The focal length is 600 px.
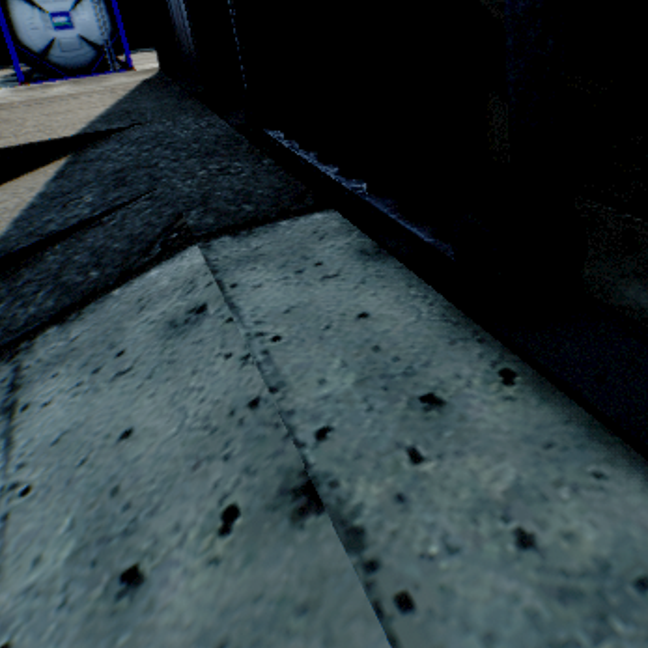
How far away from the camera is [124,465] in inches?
95.6

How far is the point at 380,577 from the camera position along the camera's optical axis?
5.27 feet

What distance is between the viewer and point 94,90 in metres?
10.9

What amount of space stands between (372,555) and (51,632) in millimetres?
972

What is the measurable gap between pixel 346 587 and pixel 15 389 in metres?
2.31

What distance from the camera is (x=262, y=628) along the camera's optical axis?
1.66m

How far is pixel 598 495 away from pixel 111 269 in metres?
3.26

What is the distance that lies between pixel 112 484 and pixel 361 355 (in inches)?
38.0

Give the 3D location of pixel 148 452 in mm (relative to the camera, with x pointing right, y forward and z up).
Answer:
(-604, 2418, -437)

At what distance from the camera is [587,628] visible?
4.51 ft

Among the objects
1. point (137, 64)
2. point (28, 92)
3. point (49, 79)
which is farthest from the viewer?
point (137, 64)

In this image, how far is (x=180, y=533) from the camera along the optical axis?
2.04 m

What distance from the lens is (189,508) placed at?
6.89ft

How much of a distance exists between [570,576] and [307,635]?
64cm

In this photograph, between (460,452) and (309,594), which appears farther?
(460,452)

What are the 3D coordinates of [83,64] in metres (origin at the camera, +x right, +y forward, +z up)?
(-6.86, 17.75, 7.62)

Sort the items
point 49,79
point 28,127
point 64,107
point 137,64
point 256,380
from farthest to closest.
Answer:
point 137,64, point 49,79, point 64,107, point 28,127, point 256,380

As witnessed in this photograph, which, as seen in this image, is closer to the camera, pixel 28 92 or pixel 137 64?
pixel 28 92

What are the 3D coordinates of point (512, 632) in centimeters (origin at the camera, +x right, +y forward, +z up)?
(43, 141, -68)

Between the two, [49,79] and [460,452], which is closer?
[460,452]

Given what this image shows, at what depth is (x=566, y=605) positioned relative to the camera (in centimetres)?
143

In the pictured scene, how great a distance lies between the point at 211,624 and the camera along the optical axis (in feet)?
5.73

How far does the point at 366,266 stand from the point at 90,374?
1380 mm
